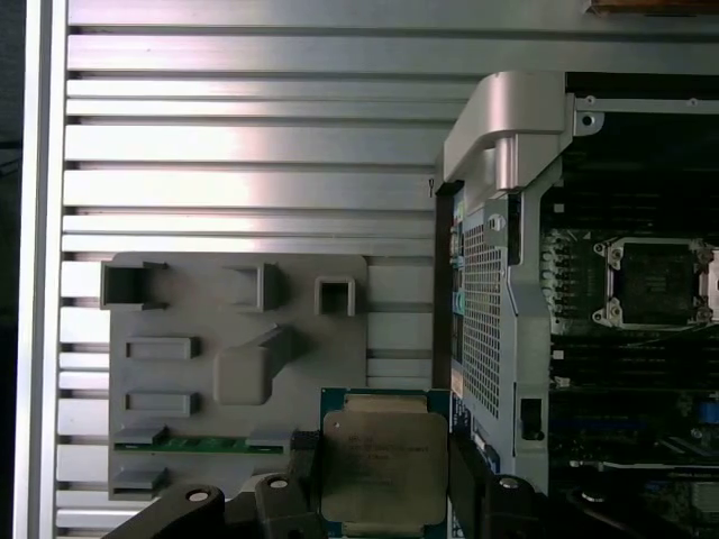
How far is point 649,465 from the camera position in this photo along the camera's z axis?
0.288 meters

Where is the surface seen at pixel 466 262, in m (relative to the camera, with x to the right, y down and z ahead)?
(0.078, -0.009, 0.319)

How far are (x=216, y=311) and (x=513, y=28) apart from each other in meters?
0.356

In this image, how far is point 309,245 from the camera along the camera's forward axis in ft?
1.261

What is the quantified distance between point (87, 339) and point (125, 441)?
9.8 cm

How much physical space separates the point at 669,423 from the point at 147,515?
1.334 feet

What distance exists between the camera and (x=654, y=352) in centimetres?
35.8

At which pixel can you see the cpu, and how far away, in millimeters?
[382,465], 151 millimeters

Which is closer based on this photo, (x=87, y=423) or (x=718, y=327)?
(x=718, y=327)

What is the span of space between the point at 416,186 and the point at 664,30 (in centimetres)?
25.8

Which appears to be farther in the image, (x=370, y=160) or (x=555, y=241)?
(x=370, y=160)

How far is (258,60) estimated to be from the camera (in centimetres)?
38.8

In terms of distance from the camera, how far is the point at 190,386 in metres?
0.376

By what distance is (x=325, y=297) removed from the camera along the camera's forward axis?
0.367m

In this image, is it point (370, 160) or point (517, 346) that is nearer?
point (517, 346)

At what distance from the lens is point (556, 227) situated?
0.359 metres

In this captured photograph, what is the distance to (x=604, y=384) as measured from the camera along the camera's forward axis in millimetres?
359

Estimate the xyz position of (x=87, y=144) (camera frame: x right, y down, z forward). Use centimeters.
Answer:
(-23.8, -11.4, 38.8)
